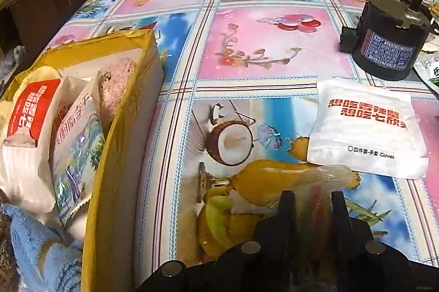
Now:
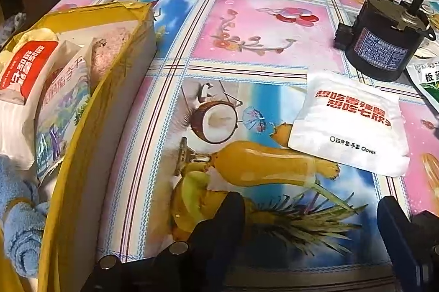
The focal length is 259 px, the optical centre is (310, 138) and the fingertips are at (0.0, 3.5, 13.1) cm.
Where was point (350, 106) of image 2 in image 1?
[364, 112]
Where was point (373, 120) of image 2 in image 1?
[389, 123]
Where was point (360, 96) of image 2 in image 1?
[373, 100]
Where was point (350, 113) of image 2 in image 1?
[365, 120]
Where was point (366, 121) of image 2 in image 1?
[381, 126]
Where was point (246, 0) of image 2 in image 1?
[245, 12]
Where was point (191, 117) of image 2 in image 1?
[206, 141]
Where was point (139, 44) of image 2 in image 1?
[147, 73]
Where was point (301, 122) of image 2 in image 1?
[317, 135]
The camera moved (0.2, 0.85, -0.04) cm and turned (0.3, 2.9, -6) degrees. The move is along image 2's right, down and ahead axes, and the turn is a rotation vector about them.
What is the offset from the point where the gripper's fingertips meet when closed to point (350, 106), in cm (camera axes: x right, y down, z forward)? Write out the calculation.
Match in image 1: (364, 112)
Lens distortion: small
Without the rotation = (364, 112) rotated by (-0.3, -2.9, 6) degrees = (353, 119)
Parallax in y = 119 − 106 = 13 px
Pixels from centre = 119 − 138 = -19 px
Depth = (focal length × move down − pixels from centre × move ahead) / parallax = (259 × 0.85 − (-19) × (-0.04)) / 13 = (220.15 − 0.76) / 13 = 219.39 / 13 = 16.9 cm
Right of the camera = (x − centre x) × depth / focal length = (350 − 310) × 16.9 / 259 = 2.6 cm
Down from the camera = (y − centre y) × depth / focal length = (106 − 138) × 16.9 / 259 = -2.1 cm
Offset = (right, down, depth) − fingertips = (2.6, -2.1, 16.9) − (0.0, 3.5, 13.1) = (2.6, -5.6, 3.8) cm
Between the fingers? no
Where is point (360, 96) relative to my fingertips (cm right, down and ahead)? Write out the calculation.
Match in image 1: (373, 100)
Lens distortion: small
Without the rotation = (373, 100) rotated by (-0.3, -2.9, 6) degrees = (363, 108)
Parallax in y = 108 − 96 = 12 px
Pixels from centre = 108 − 138 = -30 px
Depth = (focal length × move down − pixels from centre × move ahead) / parallax = (259 × 0.85 − (-30) × (-0.04)) / 12 = (220.15 − 1.2) / 12 = 218.95 / 12 = 18.2 cm
Right of the camera = (x − centre x) × depth / focal length = (360 − 310) × 18.2 / 259 = 3.5 cm
Down from the camera = (y − centre y) × depth / focal length = (96 − 138) × 18.2 / 259 = -3.0 cm
Offset = (right, down, depth) − fingertips = (3.5, -3.0, 18.2) − (0.0, 3.5, 13.1) = (3.5, -6.5, 5.1) cm
Between the fingers? no
